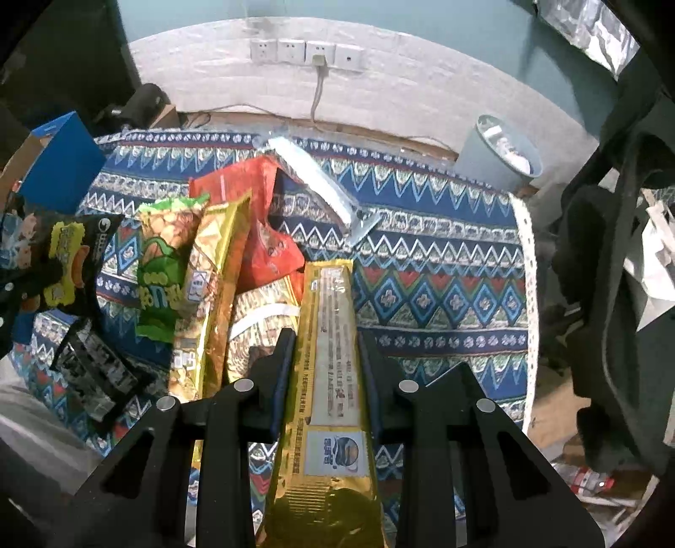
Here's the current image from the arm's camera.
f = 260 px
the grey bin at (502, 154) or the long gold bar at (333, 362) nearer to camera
long gold bar
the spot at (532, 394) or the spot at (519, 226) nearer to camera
spot at (532, 394)
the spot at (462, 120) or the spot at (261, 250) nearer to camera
spot at (261, 250)
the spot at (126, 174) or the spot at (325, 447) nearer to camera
spot at (325, 447)
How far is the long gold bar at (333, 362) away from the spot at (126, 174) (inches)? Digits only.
13.9
